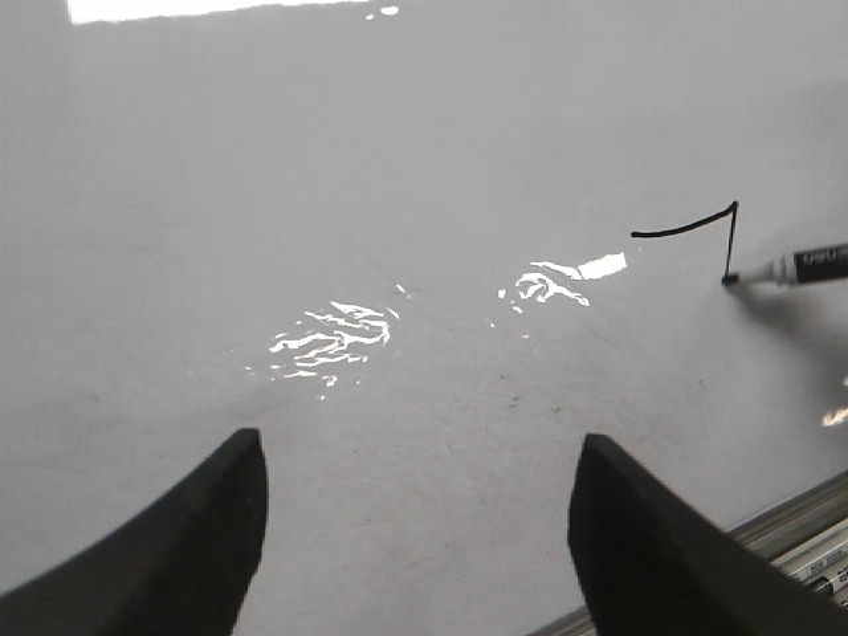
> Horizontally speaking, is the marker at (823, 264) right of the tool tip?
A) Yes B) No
A) Yes
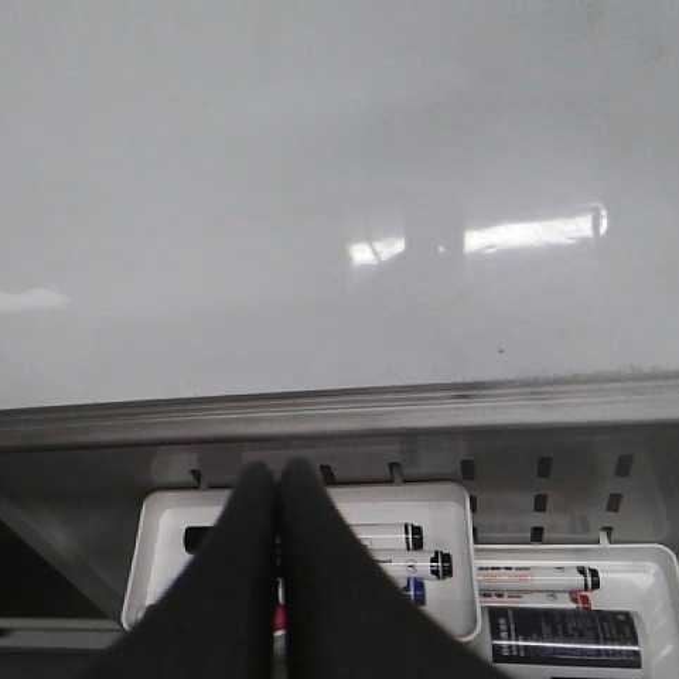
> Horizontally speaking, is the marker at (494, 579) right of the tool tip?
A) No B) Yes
B) Yes
